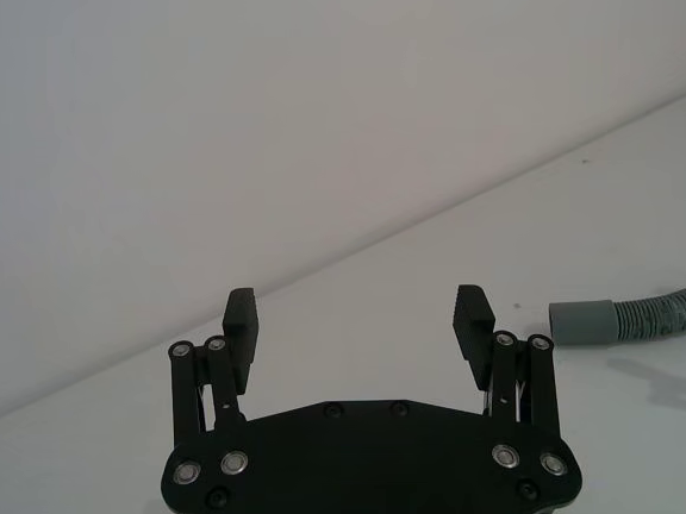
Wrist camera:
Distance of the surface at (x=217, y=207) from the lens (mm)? Looks like 347 mm.
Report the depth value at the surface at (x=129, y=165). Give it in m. That's 0.299 m.
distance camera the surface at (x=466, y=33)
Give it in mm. The camera is 408 mm from the surface at (x=466, y=33).
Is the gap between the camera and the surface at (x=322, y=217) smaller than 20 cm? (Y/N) N.
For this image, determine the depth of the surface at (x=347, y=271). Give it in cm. Its depth is about 39.9 cm.
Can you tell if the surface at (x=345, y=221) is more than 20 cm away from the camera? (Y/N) Y.
